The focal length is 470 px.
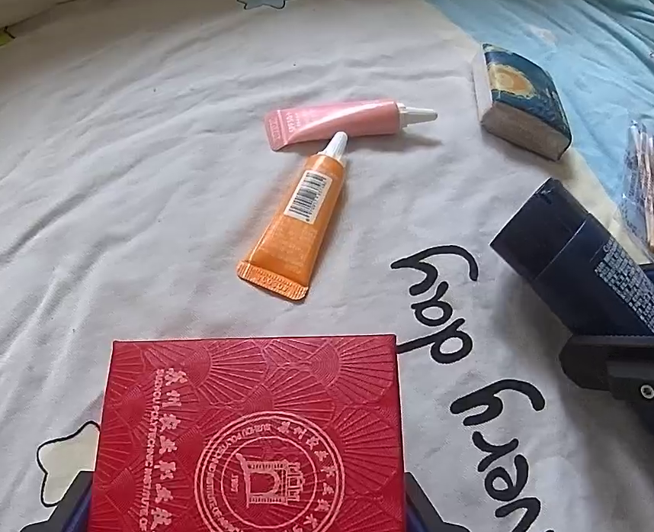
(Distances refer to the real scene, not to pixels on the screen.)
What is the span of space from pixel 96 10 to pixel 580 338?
0.333 m

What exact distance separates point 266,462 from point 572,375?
112 millimetres

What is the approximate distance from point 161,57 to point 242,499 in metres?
0.227

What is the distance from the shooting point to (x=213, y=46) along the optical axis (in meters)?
0.234

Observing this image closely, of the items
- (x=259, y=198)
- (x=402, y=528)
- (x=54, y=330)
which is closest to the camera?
(x=402, y=528)

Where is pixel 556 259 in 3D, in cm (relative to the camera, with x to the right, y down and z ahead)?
(7.5, -0.5, 14.0)

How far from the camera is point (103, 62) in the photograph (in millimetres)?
225

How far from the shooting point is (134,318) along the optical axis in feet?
0.471

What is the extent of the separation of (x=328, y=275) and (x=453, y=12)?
24.5 cm

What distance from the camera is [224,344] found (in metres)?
0.106

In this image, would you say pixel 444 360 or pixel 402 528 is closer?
pixel 402 528

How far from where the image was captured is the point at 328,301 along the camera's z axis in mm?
154

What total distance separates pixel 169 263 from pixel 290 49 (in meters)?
0.147

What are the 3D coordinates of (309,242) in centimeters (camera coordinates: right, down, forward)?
(-0.6, -0.8, 16.0)

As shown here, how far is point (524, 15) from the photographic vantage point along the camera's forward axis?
0.310 m

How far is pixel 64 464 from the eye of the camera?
114 mm

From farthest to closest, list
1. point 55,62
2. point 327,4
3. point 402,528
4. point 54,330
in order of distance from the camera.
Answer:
point 327,4
point 55,62
point 54,330
point 402,528

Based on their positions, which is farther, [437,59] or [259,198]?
[437,59]

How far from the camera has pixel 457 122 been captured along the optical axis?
0.216 m

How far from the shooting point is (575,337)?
139mm

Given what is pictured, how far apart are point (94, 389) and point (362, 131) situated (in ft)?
0.479

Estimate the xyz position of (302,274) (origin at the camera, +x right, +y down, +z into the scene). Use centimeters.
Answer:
(-0.8, 0.3, 15.7)

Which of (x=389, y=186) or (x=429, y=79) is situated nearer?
(x=389, y=186)
